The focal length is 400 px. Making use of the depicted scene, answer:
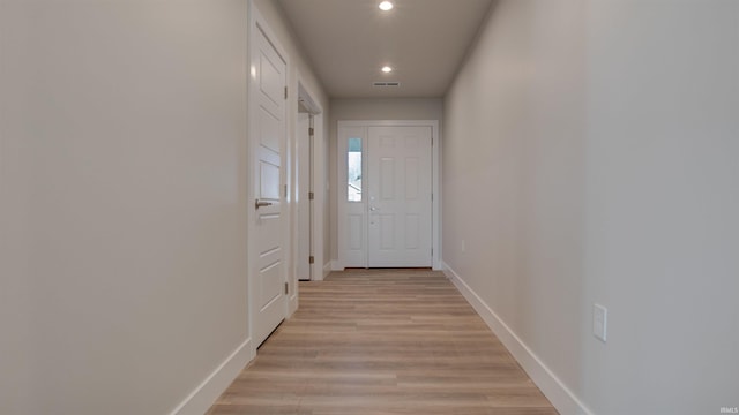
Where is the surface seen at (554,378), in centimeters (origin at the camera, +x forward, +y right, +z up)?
(180, 83, -77)

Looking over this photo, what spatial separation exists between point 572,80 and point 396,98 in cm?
416

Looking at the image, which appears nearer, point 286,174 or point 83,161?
point 83,161

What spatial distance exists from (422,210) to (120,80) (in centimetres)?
479

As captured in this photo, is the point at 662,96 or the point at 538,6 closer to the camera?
the point at 662,96

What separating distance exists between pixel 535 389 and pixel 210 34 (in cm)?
230

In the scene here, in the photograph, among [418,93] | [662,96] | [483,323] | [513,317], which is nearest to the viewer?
[662,96]

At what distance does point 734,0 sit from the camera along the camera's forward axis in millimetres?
912

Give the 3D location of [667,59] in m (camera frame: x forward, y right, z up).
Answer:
(1.10, 0.82, 0.41)

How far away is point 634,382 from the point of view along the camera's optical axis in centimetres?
125

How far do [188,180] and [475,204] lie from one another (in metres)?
2.59

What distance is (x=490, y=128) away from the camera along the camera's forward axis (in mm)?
3029

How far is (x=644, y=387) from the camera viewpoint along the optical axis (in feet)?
3.95

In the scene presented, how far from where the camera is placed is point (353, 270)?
5625 mm

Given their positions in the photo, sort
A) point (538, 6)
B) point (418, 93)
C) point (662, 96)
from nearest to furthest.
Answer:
point (662, 96)
point (538, 6)
point (418, 93)

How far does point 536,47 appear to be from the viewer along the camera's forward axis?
210cm

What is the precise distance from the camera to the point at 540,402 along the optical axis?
1.83 m

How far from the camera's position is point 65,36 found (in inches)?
39.2

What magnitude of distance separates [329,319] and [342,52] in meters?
2.54

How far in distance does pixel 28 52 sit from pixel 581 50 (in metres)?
1.76

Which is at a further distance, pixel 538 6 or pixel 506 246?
pixel 506 246

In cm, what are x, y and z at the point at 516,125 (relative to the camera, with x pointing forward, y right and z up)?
(239, 88, 49)

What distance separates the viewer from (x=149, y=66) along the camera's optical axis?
52.8 inches
